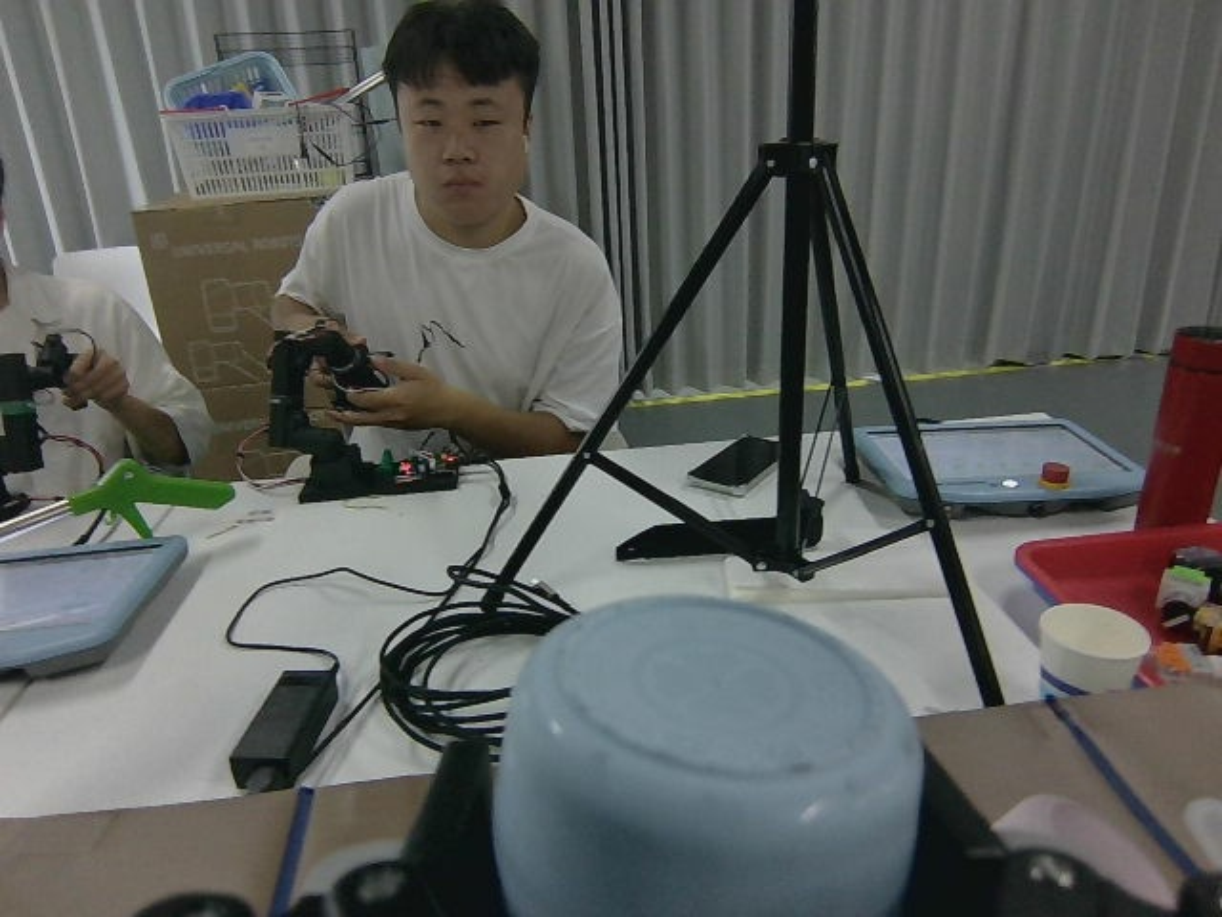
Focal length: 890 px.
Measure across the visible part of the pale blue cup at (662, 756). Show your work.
Physical size ≈ 5.6 cm
Opposite edges: (503, 756), (921, 756)
Size in the image = 921 − 503 = 418 px
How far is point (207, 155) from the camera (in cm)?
238.4
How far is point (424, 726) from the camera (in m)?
0.702
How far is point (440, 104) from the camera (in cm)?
112.4
